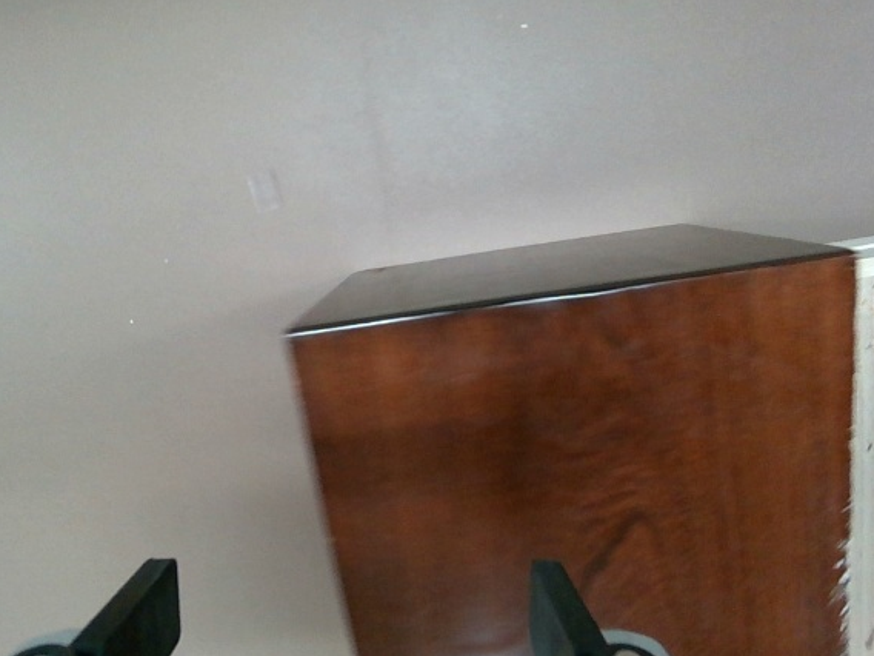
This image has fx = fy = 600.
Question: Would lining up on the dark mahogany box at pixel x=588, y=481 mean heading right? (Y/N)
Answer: Y

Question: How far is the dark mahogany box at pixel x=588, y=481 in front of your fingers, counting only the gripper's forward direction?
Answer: Looks like 12.6 cm.

